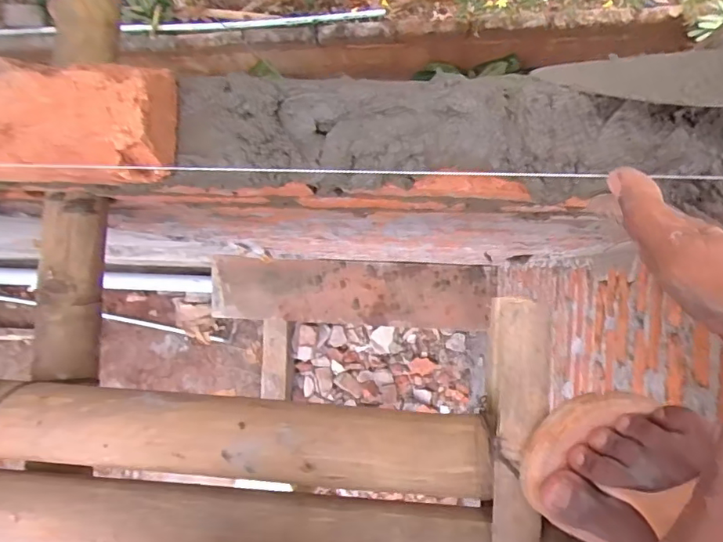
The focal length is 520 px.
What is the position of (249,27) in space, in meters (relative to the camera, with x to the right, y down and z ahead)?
(-0.563, -1.228, 2.638)

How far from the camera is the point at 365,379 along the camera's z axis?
2.46m

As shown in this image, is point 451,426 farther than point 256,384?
No

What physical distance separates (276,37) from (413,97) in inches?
100.74

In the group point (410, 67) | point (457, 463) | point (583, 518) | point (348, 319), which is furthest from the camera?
point (410, 67)

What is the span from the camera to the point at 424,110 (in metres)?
0.34

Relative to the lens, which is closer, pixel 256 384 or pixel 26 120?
pixel 26 120

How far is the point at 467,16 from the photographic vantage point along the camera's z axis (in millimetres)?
2462

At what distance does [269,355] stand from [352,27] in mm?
1642

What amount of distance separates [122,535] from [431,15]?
2.55 meters

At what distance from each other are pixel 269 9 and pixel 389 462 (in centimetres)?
272.7

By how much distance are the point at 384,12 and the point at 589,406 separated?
2552 mm

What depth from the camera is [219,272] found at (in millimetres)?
2424

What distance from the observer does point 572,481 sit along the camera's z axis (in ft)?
1.17

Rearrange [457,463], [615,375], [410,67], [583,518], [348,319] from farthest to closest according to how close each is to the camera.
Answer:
[410,67] > [348,319] > [615,375] > [457,463] > [583,518]

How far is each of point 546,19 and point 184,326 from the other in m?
2.31

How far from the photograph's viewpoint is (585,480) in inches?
14.04

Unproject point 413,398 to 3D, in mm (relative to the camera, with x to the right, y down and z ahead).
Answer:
(244, 590, 2414)

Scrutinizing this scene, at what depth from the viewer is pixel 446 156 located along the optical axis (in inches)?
14.04

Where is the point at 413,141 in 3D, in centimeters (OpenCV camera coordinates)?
(3.5, -8.7, 35.1)

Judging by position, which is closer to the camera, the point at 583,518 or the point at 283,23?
the point at 583,518

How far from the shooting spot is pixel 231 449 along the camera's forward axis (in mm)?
411

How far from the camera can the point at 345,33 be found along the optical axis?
8.418ft
